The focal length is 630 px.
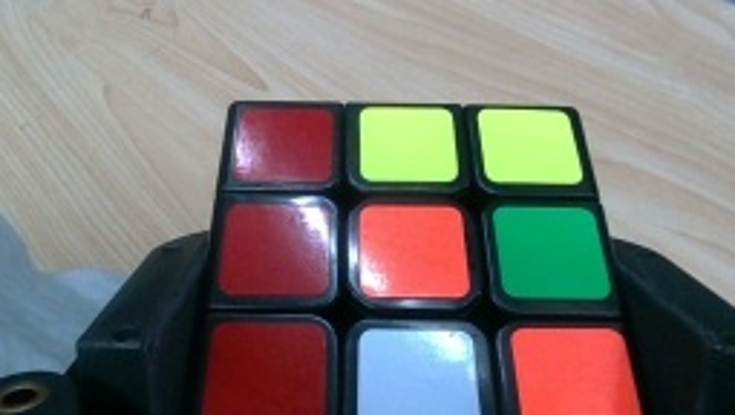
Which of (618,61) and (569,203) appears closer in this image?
(569,203)

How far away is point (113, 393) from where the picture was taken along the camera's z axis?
5.8cm

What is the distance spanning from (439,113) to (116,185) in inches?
7.51

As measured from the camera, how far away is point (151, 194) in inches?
9.56

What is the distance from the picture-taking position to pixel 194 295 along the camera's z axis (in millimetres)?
71

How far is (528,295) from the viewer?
0.074 metres

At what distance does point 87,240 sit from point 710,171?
0.776ft

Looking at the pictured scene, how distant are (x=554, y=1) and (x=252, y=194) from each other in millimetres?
276

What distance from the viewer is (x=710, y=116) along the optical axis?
26.3 cm

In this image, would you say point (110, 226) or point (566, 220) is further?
point (110, 226)

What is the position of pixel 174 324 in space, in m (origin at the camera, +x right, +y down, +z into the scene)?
(-0.020, 0.012, 0.064)

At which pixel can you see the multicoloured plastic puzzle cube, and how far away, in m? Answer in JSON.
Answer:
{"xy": [413, 338], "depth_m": 0.070}

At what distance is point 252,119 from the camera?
0.090 m

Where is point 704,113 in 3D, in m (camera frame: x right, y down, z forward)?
(0.137, -0.038, 0.264)

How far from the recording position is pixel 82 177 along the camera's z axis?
0.250 meters

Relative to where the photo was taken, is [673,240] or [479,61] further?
[479,61]

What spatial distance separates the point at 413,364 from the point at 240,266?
0.024 meters

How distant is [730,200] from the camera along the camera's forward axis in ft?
0.771
